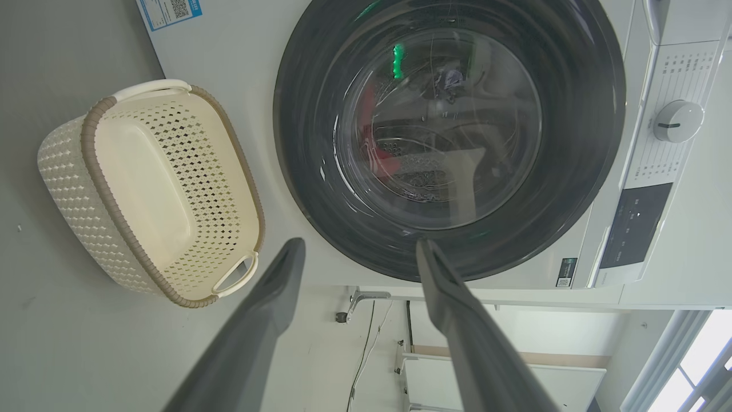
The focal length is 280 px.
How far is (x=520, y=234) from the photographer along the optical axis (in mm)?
391

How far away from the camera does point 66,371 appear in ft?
1.061

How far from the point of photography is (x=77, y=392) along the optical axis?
333 millimetres

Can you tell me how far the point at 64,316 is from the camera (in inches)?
12.89

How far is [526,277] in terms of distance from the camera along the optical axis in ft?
1.398
